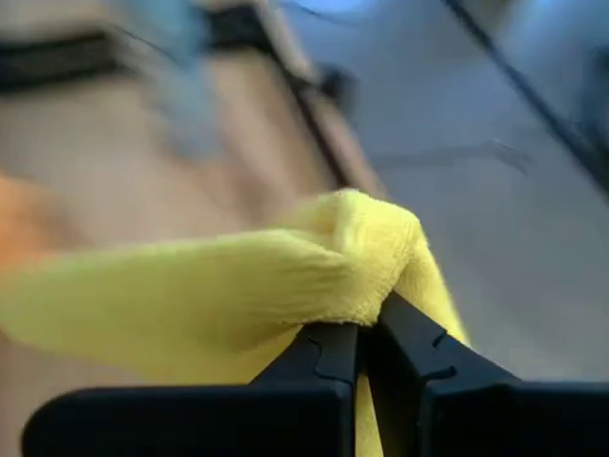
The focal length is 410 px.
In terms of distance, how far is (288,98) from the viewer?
0.497 meters

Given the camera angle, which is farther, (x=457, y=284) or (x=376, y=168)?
(x=376, y=168)

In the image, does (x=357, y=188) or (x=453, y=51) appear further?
(x=453, y=51)

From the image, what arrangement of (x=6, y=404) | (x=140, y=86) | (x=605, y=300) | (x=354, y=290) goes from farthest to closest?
(x=605, y=300) → (x=140, y=86) → (x=6, y=404) → (x=354, y=290)

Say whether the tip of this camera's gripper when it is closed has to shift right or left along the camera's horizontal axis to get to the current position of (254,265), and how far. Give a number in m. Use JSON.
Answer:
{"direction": "left", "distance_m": 0.028}

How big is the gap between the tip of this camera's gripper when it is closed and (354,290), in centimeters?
2.1

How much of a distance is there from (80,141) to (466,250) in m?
1.252

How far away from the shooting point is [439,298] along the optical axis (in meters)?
0.109

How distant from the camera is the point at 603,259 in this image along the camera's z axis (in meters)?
1.404

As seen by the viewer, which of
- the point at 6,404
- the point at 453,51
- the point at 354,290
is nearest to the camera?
the point at 354,290

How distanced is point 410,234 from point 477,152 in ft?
5.507

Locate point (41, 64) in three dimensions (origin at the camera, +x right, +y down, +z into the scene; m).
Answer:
(-0.302, -0.188, 0.484)

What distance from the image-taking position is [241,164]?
17.58 inches

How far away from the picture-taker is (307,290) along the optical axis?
92mm

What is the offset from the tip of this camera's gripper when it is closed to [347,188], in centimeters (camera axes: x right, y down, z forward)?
(2.8, -6.0, 31.9)

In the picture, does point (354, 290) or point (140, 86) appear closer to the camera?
point (354, 290)

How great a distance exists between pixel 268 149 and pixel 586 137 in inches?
70.10

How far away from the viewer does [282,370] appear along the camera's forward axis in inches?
2.46

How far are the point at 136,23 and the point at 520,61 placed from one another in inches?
81.75

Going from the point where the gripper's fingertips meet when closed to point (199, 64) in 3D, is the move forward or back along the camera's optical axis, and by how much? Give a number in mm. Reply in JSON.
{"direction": "forward", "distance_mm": 249}

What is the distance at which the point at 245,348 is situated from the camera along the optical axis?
10.7 cm

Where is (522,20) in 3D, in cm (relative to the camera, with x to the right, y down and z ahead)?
(112.8, -107.6, 206.2)

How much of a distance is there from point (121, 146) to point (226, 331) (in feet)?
1.315

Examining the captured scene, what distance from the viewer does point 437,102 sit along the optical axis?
174.2cm

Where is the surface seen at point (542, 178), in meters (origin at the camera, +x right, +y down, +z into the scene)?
(0.939, -0.198, 1.568)

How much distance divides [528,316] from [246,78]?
121.1 centimetres

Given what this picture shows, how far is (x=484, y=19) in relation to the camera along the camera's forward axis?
2.044m
